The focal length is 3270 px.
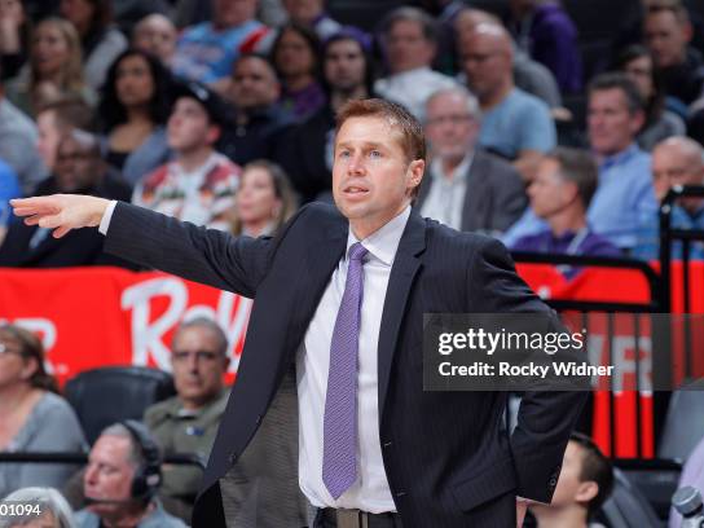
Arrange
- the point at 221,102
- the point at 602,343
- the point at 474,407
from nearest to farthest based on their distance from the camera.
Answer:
the point at 474,407, the point at 602,343, the point at 221,102

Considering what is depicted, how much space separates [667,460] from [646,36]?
9851mm

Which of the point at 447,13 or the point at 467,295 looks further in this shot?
the point at 447,13

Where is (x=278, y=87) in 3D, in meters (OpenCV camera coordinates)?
(-0.50, -1.21, 22.36)

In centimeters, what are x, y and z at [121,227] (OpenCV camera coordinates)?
(-57, -9, 811)

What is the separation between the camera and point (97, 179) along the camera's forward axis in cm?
1880

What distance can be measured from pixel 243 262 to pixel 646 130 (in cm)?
1239

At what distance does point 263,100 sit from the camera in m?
21.7

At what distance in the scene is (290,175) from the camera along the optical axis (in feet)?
66.4

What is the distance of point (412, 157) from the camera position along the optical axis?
7.81 meters

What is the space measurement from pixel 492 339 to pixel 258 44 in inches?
623

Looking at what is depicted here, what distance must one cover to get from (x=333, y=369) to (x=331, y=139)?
12811 mm

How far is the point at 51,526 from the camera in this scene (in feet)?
28.9

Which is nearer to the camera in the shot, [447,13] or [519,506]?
[519,506]

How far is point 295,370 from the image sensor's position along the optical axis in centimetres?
789

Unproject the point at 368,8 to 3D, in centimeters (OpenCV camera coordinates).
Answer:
(13, -210, 2683)

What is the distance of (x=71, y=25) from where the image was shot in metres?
23.5

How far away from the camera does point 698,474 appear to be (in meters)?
12.4

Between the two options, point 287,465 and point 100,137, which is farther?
point 100,137

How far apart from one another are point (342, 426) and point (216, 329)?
784cm

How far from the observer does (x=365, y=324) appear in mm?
7699

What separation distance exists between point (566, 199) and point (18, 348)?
2.94 m

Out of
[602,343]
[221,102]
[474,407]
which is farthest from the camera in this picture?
[221,102]
